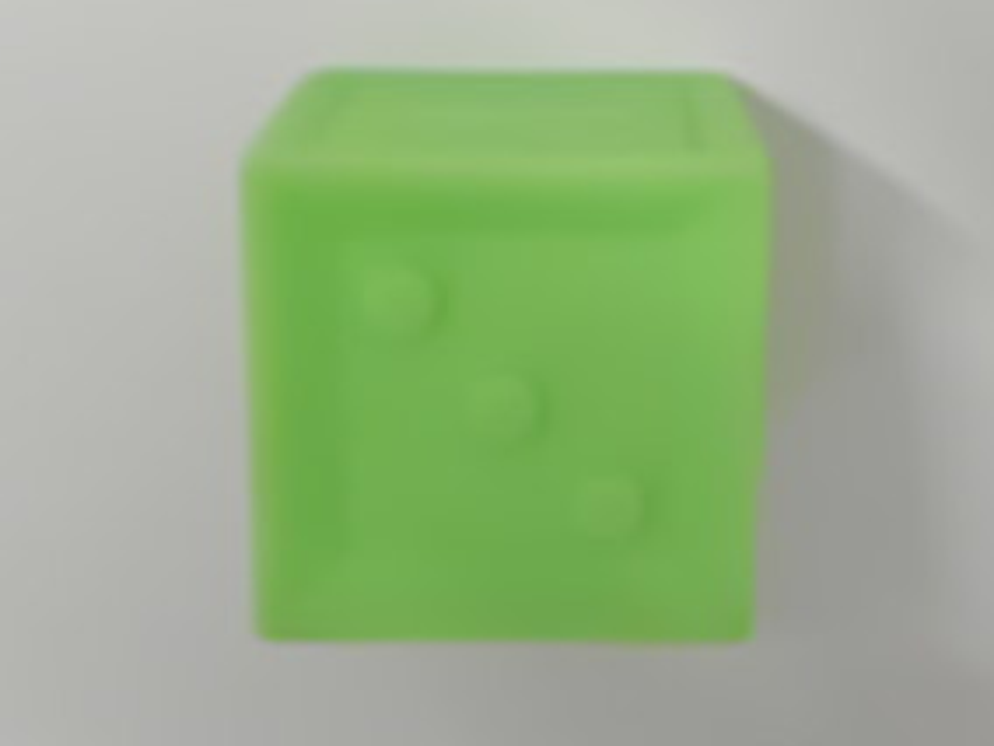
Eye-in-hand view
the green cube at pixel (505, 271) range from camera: 17 cm
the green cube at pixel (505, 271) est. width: 5 cm
